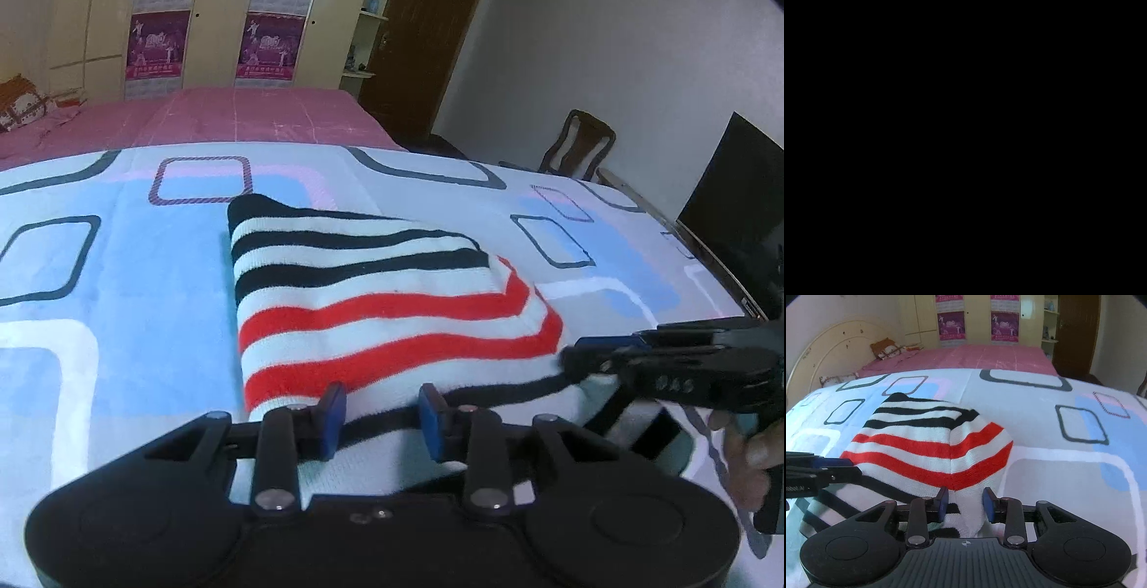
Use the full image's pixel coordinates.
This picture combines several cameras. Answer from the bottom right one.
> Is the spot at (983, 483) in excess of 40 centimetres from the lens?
no
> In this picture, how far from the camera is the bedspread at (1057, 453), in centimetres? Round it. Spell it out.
twenty-one centimetres
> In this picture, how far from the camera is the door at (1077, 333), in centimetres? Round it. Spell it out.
one hundred sixty-six centimetres
